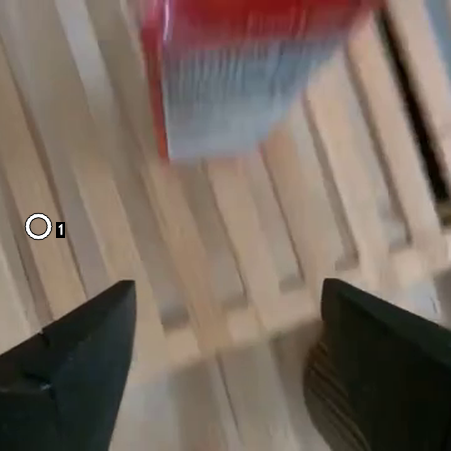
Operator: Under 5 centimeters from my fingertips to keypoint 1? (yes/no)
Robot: No.
